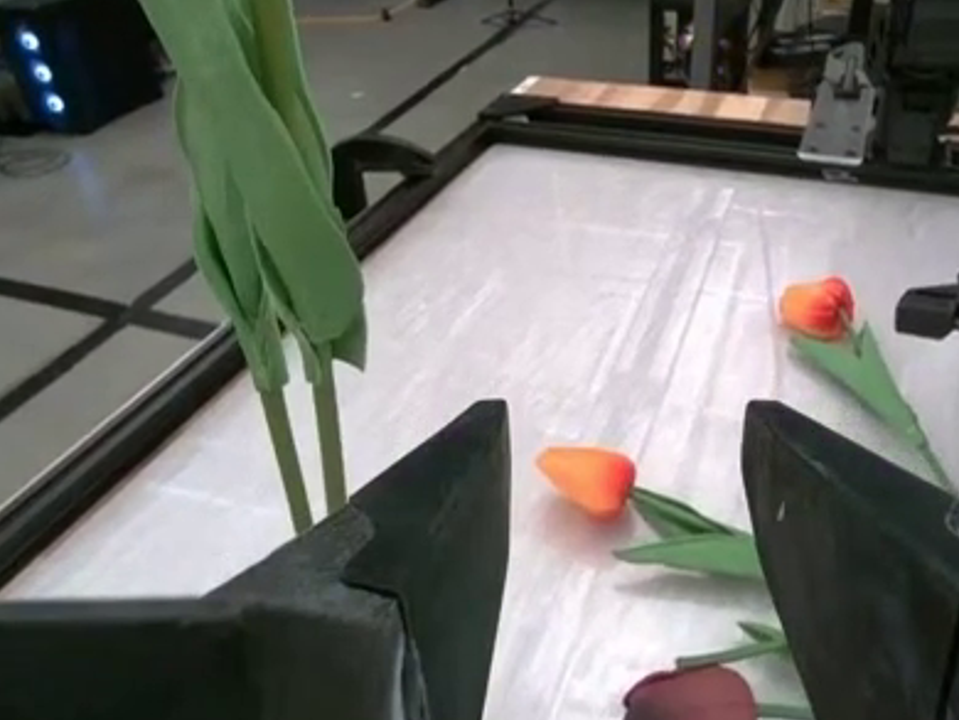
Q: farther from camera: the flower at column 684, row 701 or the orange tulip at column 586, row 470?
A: The orange tulip
